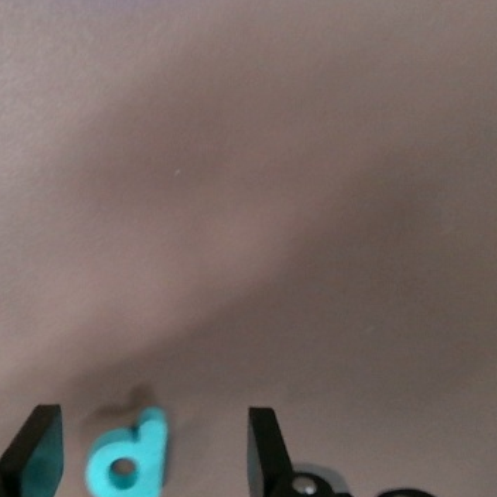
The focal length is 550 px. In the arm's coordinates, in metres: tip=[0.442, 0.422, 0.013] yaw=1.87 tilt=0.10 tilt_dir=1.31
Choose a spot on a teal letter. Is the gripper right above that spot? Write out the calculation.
Teal letter: pixel (136, 484)
Going straight down, the gripper lands at: (156, 408)
Gap right in the image ≈ -0.008 m
Gap up in the image ≈ -0.025 m
Image right, in the arm's axes = (cos(yaw), sin(yaw)) = (cos(1.87), sin(1.87)) = (-0.295, 0.956)
Image up, in the arm's axes = (-sin(yaw), cos(yaw)) = (-0.956, -0.295)
Move = gap right × image right + gap up × image up = -0.008 × (-0.295, 0.956) + (-0.025) × (-0.956, -0.295) = (0.026, 0.000) m
Target = tip + move = (0.442, 0.422) + (0.026, 0.000) = (0.468, 0.422) m
Length of the move = √(0.026² + 0.000²) = 0.026 m
Lined up (within 0.02 m)? 0.026 ≥ 0.02, so no
